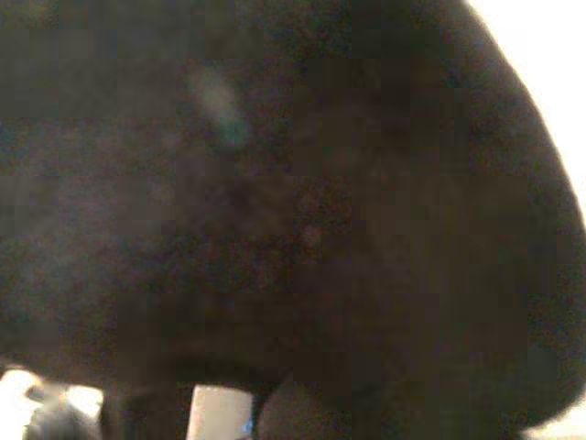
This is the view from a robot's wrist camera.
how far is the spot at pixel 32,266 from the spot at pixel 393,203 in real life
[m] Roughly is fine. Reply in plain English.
Approximately 0.06 meters.
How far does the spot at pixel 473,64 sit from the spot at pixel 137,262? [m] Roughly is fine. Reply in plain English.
It comes to 0.07 meters.
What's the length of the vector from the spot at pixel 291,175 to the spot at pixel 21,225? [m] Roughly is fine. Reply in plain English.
Around 0.05 meters.
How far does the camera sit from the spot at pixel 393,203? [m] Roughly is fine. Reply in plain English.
That's 0.06 meters.
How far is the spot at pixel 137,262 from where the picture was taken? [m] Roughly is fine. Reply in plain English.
0.07 meters, roughly.
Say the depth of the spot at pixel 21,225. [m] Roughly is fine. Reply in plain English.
It's about 0.06 meters away.
